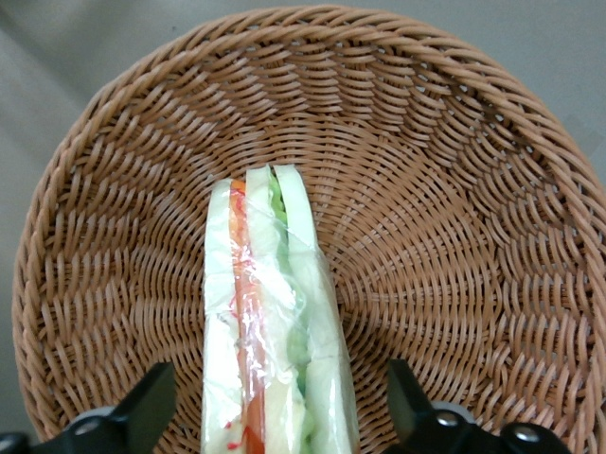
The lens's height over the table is 227 mm.
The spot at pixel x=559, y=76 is 0 mm above the table.
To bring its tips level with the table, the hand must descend 65 mm.
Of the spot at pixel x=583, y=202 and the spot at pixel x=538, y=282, the spot at pixel x=583, y=202 is higher.
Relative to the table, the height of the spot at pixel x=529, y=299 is 27 mm.
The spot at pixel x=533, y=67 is 0 mm above the table.
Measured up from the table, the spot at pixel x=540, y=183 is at 50 mm.
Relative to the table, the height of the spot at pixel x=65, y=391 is 47 mm.
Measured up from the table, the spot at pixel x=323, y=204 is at 15 mm.
